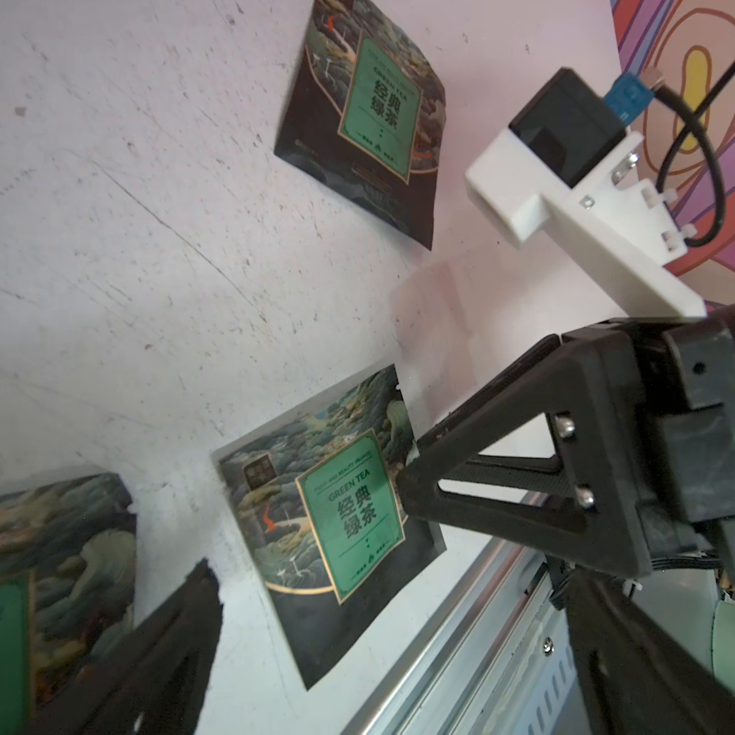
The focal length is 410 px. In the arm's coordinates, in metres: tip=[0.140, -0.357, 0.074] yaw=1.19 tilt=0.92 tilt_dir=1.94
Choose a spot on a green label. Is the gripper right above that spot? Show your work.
Green label: at (348, 496)
Going straight down, the gripper lands at: (269, 536)
Error right in the picture ≈ 0.031 m
Error up in the picture ≈ 0.009 m
Picture right, in the arm's axes = (cos(yaw), sin(yaw)) = (cos(1.19), sin(1.19)) = (0.372, 0.928)
Picture up, in the arm's axes = (-sin(yaw), cos(yaw)) = (-0.928, 0.372)
Move = error right * picture right + error up * picture up = 0.031 * (0.372, 0.928) + 0.009 * (-0.928, 0.372) = (0.003, 0.032) m
Goal = tip + move = (0.140, -0.357) + (0.003, 0.032) = (0.143, -0.325) m
Length of the move = sqrt(0.003^2 + 0.032^2) = 0.032 m
Lined up (within 0.02 m)? 0.032 >= 0.02, so no
